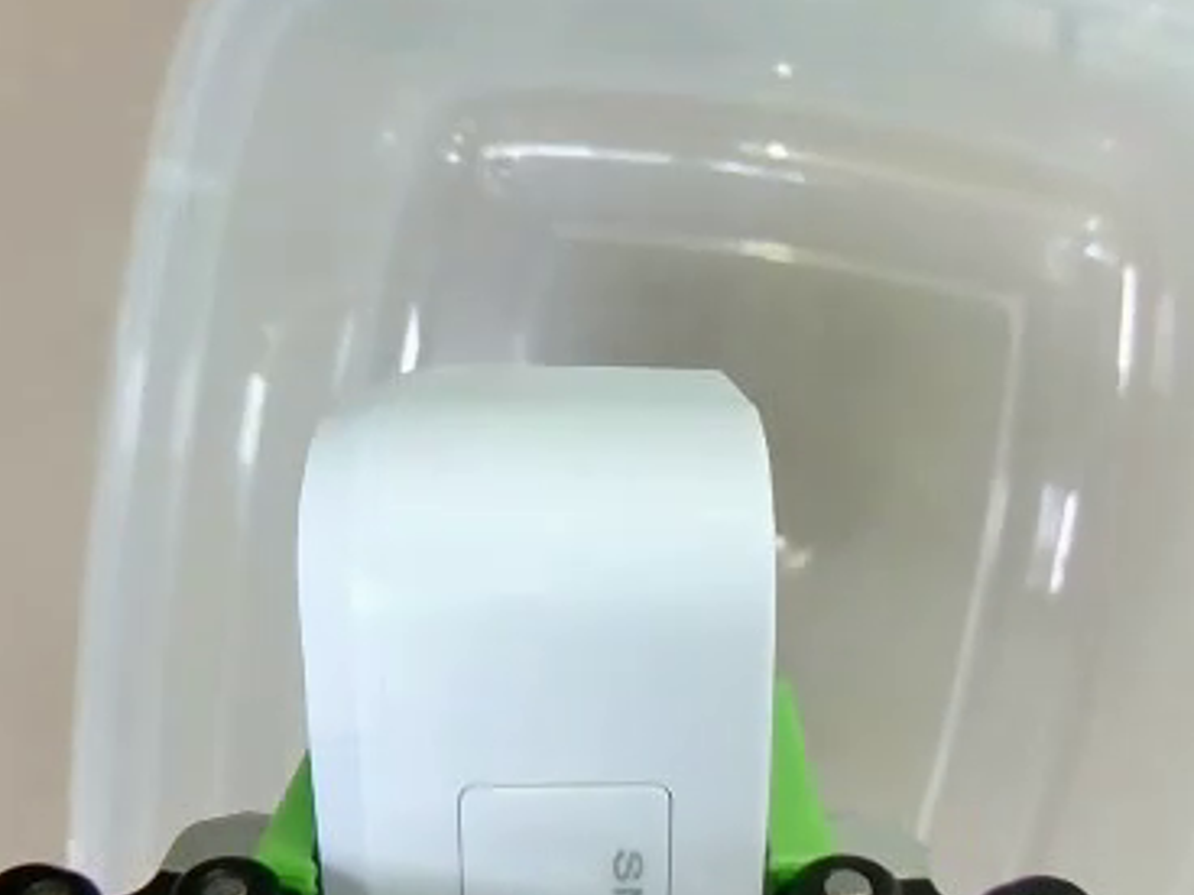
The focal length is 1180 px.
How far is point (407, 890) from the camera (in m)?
0.107
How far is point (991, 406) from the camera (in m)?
0.250
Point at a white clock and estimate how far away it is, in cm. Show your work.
Location: (533, 682)
Edges: (313, 753), (770, 753)
Apparent size = 770 − 313 = 457 px
True size ≈ 4.3 cm
Distance from the camera = focal length × true size / apparent size = 1180 × 4.3 / 457 = 11.1 cm
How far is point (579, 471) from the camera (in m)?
0.106
